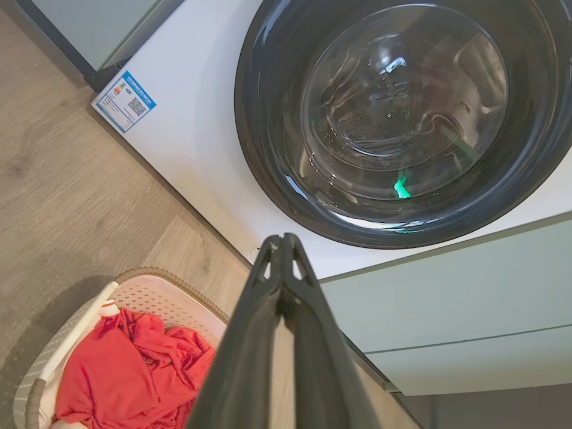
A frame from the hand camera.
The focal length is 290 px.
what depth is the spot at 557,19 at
294 mm.
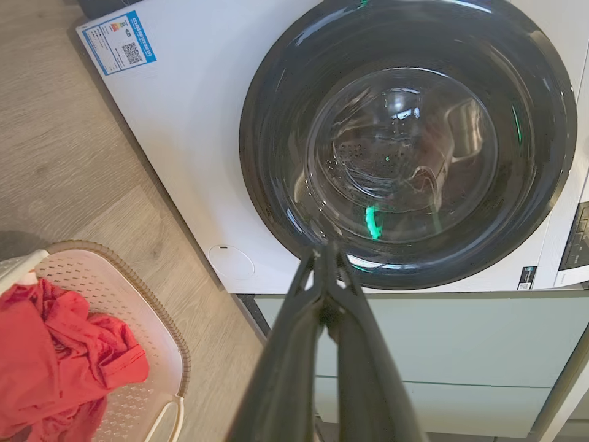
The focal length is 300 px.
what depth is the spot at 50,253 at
326 mm.
